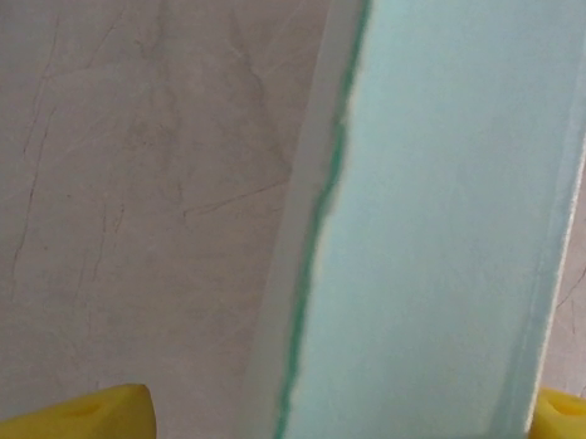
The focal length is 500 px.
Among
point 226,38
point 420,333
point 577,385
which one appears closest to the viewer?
point 420,333

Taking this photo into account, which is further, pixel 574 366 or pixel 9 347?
pixel 9 347

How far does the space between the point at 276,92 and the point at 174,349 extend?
3.93 inches

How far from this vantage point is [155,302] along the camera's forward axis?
7.17 inches

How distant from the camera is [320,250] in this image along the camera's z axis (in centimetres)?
6.1

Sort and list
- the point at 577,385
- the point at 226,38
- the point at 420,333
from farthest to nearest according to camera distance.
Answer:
the point at 226,38 → the point at 577,385 → the point at 420,333

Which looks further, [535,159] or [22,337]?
[22,337]

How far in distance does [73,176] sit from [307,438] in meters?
0.160

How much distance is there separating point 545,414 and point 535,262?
0.026 m

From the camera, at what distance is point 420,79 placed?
6.4cm

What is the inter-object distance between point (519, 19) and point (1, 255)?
193 mm

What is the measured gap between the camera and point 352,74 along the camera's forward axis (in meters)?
0.063

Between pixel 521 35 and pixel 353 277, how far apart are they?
0.137ft

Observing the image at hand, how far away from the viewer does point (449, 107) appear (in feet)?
0.212

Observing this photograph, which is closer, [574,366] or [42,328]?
[574,366]

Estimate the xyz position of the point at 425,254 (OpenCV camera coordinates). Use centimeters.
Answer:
(1.7, 0.5, 6.3)

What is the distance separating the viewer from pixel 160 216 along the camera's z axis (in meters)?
0.184

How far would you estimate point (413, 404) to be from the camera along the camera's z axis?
62 mm

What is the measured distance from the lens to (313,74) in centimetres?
17.7

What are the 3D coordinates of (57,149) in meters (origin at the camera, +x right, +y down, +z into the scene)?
(-0.089, -0.027, 0.190)

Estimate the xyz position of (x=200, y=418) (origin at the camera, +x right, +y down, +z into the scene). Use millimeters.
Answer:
(-33, 71, 178)

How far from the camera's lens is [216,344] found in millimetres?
178

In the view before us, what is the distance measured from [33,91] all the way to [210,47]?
0.071 meters
